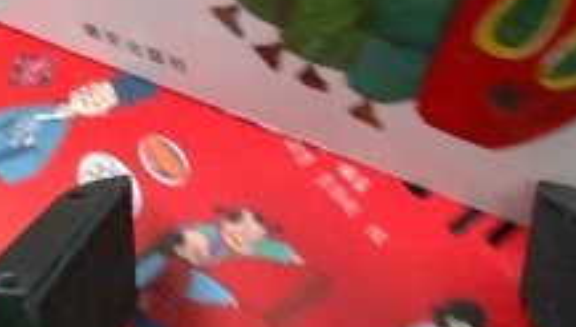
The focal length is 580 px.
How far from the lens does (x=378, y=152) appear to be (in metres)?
0.11

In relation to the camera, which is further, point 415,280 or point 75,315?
point 415,280

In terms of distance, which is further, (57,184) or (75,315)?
(57,184)

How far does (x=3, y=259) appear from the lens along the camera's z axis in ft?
0.21

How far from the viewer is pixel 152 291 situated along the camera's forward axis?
100 mm

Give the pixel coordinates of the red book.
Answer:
[242, 291]

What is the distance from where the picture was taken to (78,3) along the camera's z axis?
11.5 cm

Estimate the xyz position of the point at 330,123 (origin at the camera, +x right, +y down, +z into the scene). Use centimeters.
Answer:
(0.8, -0.8, 11.0)

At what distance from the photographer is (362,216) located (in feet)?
0.36

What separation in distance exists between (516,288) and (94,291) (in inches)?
2.83

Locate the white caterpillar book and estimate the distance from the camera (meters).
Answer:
(309, 22), 0.095 meters

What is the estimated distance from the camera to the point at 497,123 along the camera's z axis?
0.09 m

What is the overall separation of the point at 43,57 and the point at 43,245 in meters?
0.07

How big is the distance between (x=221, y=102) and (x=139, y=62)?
0.78 inches

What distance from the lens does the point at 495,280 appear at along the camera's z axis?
10.3cm

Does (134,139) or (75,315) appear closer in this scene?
(75,315)

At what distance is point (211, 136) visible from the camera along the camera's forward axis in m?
0.12

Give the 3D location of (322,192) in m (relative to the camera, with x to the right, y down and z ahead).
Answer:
(0.007, 0.006, 0.111)
